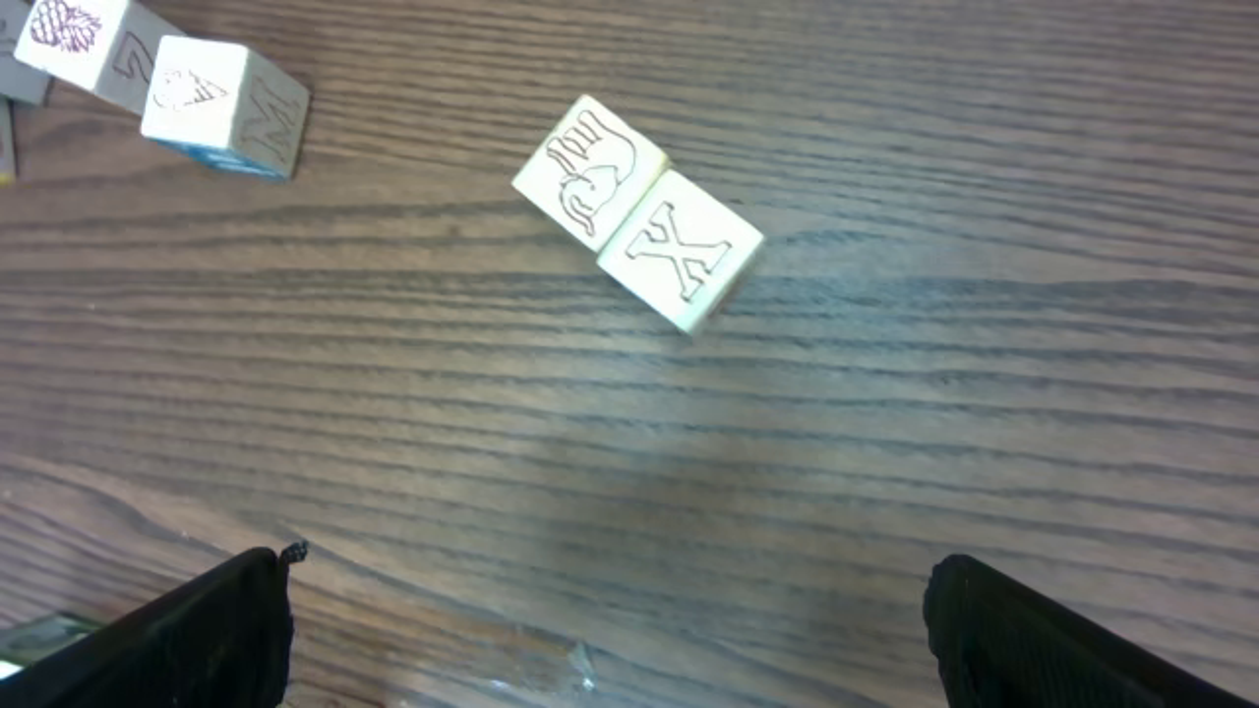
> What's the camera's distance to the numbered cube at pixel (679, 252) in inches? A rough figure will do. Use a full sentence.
The numbered cube at pixel (679, 252) sits 6 in from the camera.
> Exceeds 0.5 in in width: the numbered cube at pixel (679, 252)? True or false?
True
